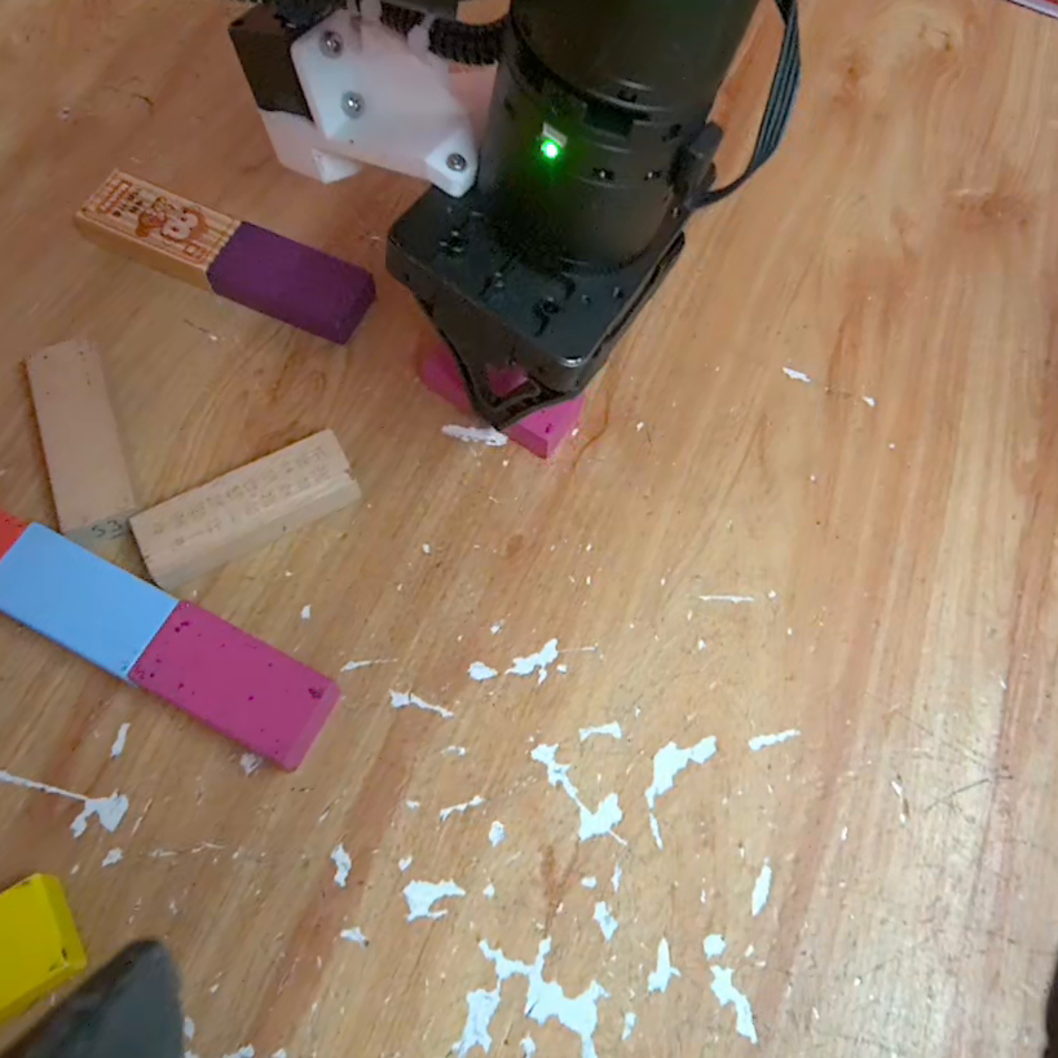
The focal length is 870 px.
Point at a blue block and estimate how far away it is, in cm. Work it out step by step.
Position in the image: (51, 587)
Edge pixels: (2, 557), (151, 641)
Span in pixels = √((151 - 2)² + (641 - 557)²) = 171 px
Real span ≈ 5.9 cm
Distance = focal length · real span / span in pixels = 870 · 5.9 / 171 = 30.0 cm
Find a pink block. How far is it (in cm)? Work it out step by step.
Position in the image: (258, 695)
Edge pixels: (154, 638), (320, 730)
Span in pixels = √((320 - 154)² + (730 - 638)²) = 190 px
Real span ≈ 6.3 cm
Distance = focal length · real span / span in pixels = 870 · 6.3 / 190 = 28.8 cm
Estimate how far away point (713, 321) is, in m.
0.390
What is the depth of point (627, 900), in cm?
28.5
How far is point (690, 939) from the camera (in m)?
0.282
